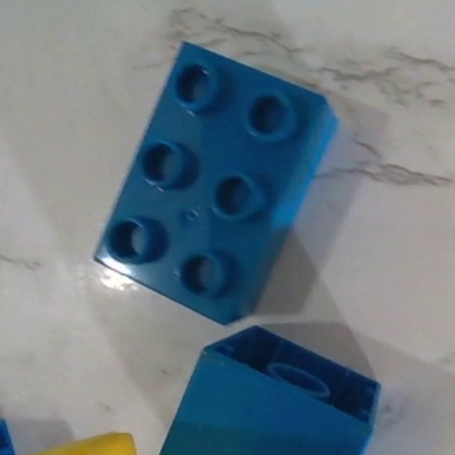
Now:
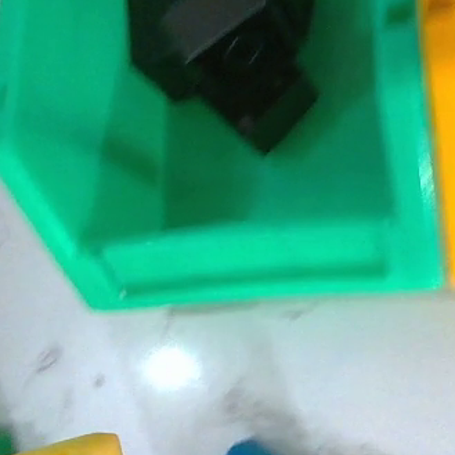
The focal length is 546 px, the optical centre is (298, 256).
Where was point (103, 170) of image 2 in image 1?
out of view
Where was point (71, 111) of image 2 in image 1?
out of view
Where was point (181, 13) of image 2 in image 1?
out of view
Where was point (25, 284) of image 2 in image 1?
out of view
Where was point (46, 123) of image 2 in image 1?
out of view
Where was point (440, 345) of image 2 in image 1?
out of view
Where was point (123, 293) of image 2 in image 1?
out of view
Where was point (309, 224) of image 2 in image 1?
out of view
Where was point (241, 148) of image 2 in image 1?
out of view
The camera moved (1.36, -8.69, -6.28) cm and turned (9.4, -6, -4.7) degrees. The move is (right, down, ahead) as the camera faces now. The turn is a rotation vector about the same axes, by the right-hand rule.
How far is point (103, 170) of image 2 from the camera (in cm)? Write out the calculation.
Match in image 1: out of view, so can't triangulate
Depth by eye ≈ 18.4 cm
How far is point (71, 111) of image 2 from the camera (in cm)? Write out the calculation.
Match in image 1: out of view, so can't triangulate
Depth by eye ≈ 17.1 cm
